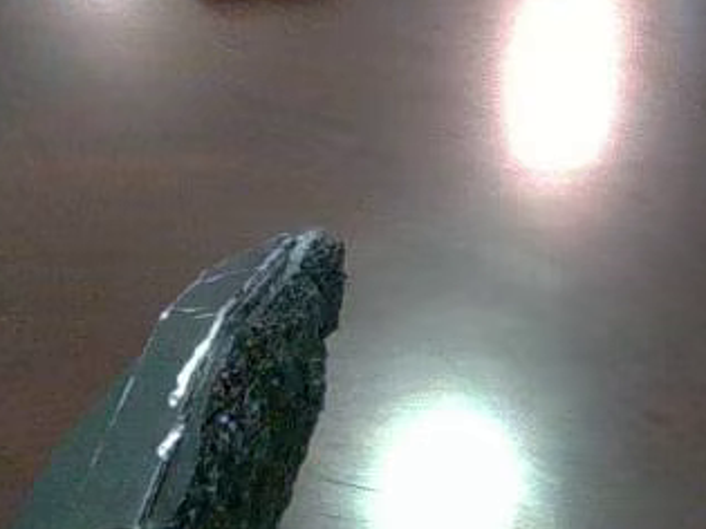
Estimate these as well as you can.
1. I'd like the distance from the camera to point (5, 379).
Options: 75 centimeters | 125 centimeters | 26 centimeters | 44 centimeters
26 centimeters
2. I'd like the distance from the camera to point (572, 171).
Options: 314 centimeters | 69 centimeters | 33 centimeters | 148 centimeters
33 centimeters
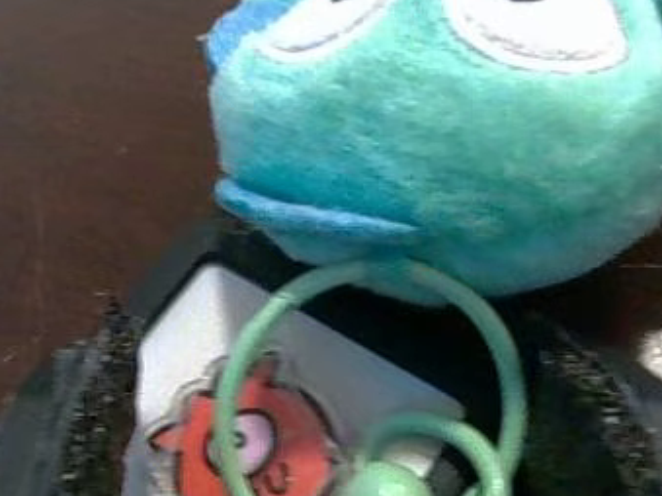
3. I'd like the distance from the camera to point (543, 98).
Options: 9 centimeters | 19 centimeters
9 centimeters
4. I'd like the distance from the camera to point (59, 200).
Options: 24 centimeters | 14 centimeters
14 centimeters
